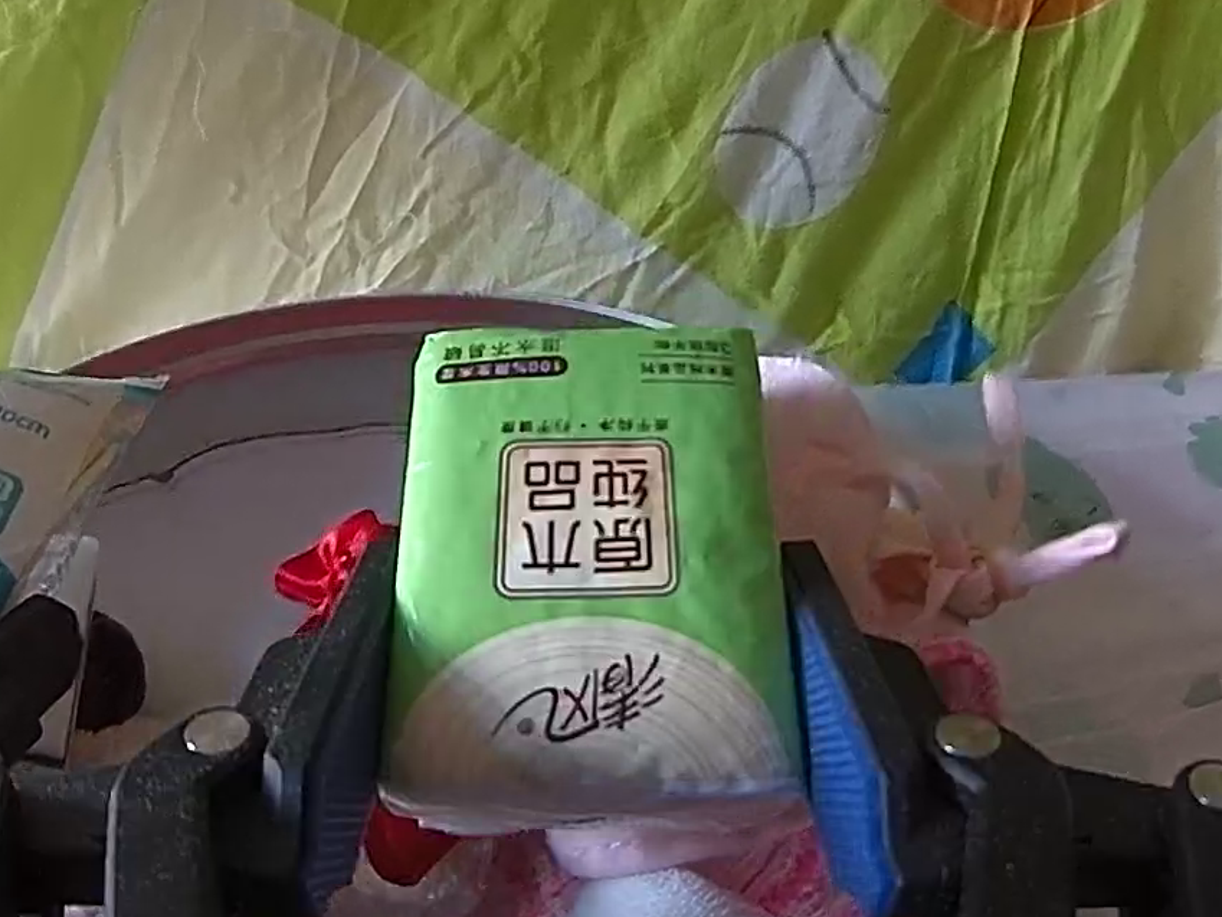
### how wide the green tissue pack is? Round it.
5 centimetres

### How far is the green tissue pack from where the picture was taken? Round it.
Estimated at 10 centimetres.

